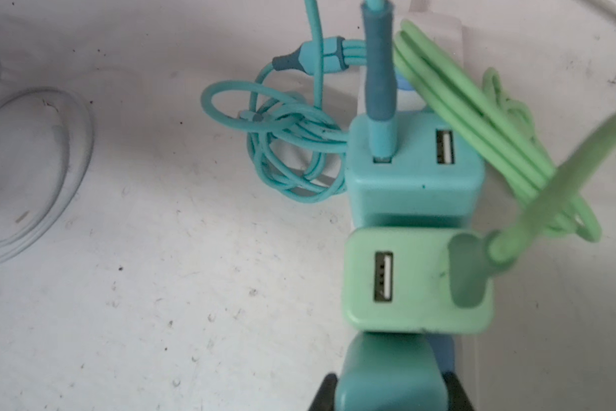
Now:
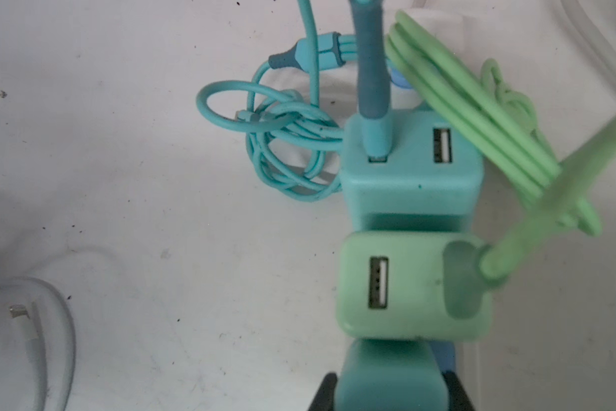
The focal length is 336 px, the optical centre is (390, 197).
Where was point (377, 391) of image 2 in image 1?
moved
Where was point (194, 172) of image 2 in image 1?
[221, 37]
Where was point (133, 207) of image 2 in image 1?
[171, 58]
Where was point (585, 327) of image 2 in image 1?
hidden
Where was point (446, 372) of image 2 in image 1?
on the gripper
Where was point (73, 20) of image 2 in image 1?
out of view
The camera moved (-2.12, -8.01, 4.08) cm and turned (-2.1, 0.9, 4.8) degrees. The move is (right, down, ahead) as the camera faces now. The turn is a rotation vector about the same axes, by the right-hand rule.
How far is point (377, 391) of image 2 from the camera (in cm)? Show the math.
Same point in image 1: it moved, so can't triangulate
Depth ≈ 7.3 cm
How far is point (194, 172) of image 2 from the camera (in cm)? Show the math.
Same point in image 1: (221, 37)
Lens distortion: small, but non-square pixels can throw off triangulation
Depth ≈ 16.2 cm
